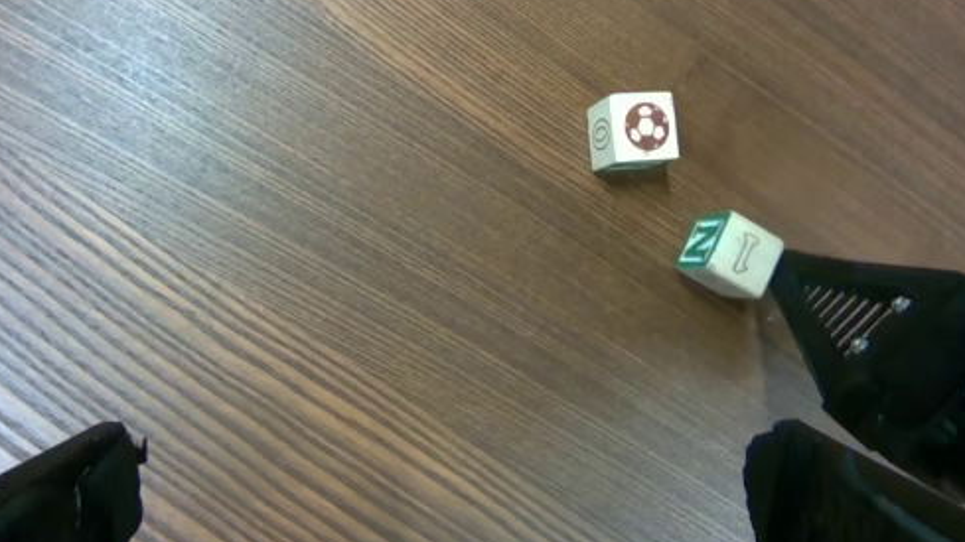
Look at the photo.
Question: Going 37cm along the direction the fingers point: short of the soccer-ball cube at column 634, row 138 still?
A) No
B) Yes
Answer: A

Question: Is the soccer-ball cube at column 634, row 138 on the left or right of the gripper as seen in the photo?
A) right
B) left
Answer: A

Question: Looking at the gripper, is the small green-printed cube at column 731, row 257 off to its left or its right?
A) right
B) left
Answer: A

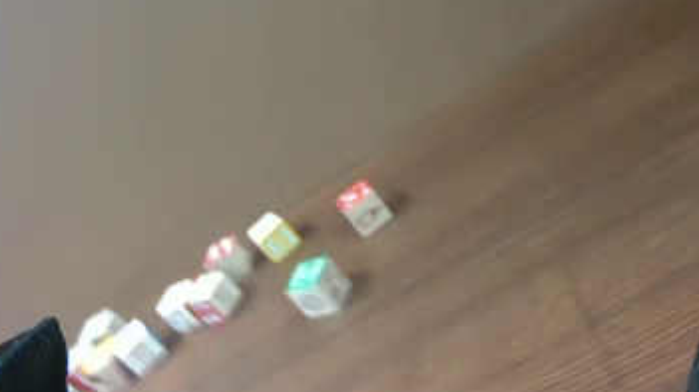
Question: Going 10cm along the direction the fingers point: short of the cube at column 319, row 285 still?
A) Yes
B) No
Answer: A

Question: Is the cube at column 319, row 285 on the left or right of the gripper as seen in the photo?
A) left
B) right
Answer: A

